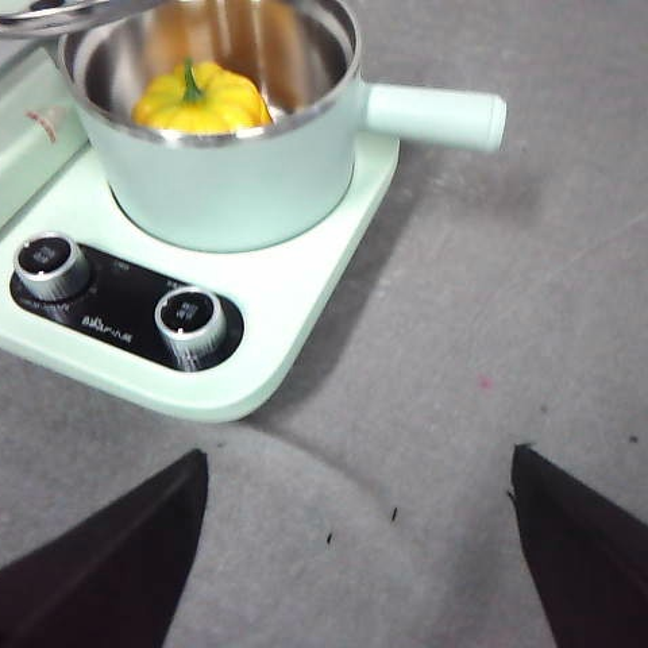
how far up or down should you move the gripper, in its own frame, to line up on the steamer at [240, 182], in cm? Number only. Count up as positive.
2.6

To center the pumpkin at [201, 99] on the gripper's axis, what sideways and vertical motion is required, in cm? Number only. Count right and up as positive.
[-8.8, 6.5]

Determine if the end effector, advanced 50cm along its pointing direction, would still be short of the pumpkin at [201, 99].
No

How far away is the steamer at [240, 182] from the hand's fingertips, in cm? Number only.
21.8

